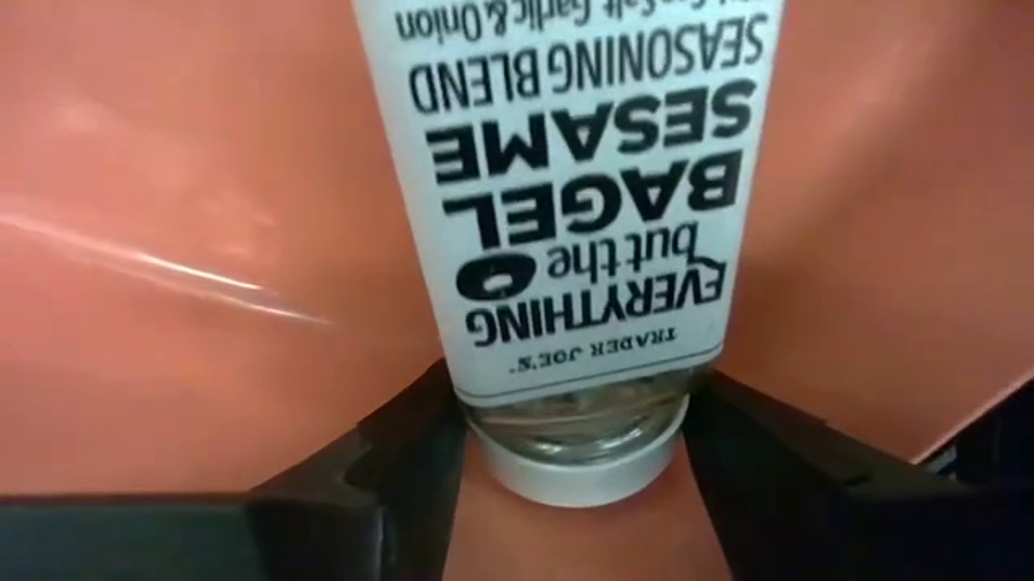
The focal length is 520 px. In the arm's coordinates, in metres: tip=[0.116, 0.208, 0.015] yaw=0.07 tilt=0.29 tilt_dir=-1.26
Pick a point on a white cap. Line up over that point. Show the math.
White cap: pixel (580, 478)
Where the gripper would land: (573, 381)
Gap right in the image ≈ -0.002 m
Gap up in the image ≈ -0.003 m
Image right, in the arm's axes = (cos(yaw), sin(yaw)) = (cos(0.07), sin(0.07)) = (0.998, 0.070)
Image up, in the arm's axes = (-sin(yaw), cos(yaw)) = (-0.070, 0.998)
Move = gap right * image right + gap up * image up = -0.002 * (0.998, 0.070) + (-0.003) * (-0.070, 0.998) = (-0.002, -0.003) m
Target = tip + move = (0.116, 0.208) + (-0.002, -0.003) = (0.114, 0.205) m
Length of the move = sqrt((-0.002)^2 + (-0.003)^2) = 0.004 m
Lined up before moving (within 0.02 m)? 0.004 < 0.02, so yes
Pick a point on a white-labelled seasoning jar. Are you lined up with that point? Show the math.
White-labelled seasoning jar: pixel (566, 212)
Where the gripper would land: (573, 381)
Gap right in the image ≈ -0.007 m
Gap up in the image ≈ 0.049 m
Image right, in the arm's axes = (cos(yaw), sin(yaw)) = (cos(0.07), sin(0.07)) = (0.998, 0.070)
Image up, in the arm's axes = (-sin(yaw), cos(yaw)) = (-0.070, 0.998)
Move = gap right * image right + gap up * image up = -0.007 * (0.998, 0.070) + 0.049 * (-0.070, 0.998) = (-0.010, 0.048) m
Target = tip + move = (0.116, 0.208) + (-0.010, 0.048) = (0.106, 0.256) m
Length of the move = sqrt((-0.010)^2 + 0.048^2) = 0.049 m
Lined up (within 0.02 m)? 0.049 >= 0.02, so no
